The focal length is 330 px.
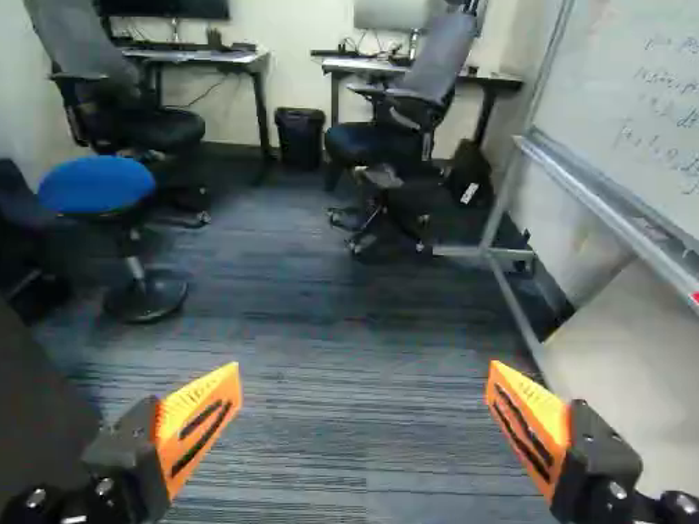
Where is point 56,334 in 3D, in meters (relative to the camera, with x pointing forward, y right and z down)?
(1.264, -1.133, 0.283)

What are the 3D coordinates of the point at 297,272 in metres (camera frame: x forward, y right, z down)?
(1.673, -0.262, 0.058)

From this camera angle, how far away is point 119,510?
92mm

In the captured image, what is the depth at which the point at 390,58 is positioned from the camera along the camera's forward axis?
2.399 m

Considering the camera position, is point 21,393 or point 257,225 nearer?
point 21,393

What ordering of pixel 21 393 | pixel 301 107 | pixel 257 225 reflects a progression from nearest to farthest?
pixel 21 393 < pixel 257 225 < pixel 301 107

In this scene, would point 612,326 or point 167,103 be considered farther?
point 167,103

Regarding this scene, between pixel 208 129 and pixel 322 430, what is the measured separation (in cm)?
266.7

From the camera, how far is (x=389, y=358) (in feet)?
4.135

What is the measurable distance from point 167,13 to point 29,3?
3.381 feet

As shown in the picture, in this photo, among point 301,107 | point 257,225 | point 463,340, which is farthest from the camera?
point 301,107

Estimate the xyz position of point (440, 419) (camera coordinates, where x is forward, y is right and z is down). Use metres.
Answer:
(1.063, 0.306, 0.533)

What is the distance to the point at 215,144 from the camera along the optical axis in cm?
290.8

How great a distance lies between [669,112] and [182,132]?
6.073ft

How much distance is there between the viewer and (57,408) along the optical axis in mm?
802

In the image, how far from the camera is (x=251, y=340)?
1.302m

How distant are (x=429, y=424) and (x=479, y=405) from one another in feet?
0.679

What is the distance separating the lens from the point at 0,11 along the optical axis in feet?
5.788

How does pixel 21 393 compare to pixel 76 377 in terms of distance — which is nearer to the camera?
pixel 21 393

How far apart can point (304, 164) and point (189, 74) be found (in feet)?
3.423

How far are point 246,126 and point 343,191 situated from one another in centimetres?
105.0

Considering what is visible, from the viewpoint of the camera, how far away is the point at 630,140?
0.868m

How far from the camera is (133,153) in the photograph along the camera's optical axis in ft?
5.550
